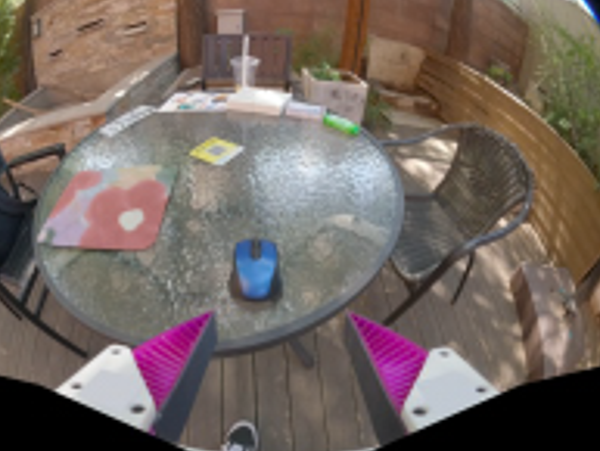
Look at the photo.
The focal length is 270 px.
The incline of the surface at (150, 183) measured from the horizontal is 1°.
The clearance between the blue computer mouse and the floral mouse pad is 13.1 cm.
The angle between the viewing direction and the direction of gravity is 44°.
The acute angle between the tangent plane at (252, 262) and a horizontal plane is 8°.
